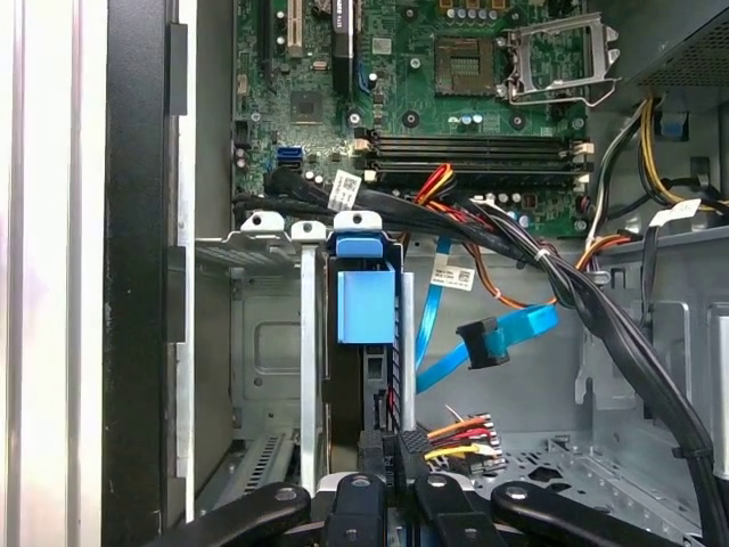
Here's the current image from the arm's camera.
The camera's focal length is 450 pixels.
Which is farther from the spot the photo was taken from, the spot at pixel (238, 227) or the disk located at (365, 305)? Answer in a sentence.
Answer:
Depth comparison of the spot at pixel (238, 227) and the disk located at (365, 305): the farther is the spot at pixel (238, 227).
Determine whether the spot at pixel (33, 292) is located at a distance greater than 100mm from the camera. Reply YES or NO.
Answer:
YES
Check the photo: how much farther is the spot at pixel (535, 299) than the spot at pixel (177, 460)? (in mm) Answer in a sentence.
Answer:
Behind the spot at pixel (177, 460), at a greater camera distance, sits the spot at pixel (535, 299), by 172mm.
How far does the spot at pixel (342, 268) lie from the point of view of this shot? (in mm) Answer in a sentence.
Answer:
As far as I can tell, the spot at pixel (342, 268) is 167mm from the camera.
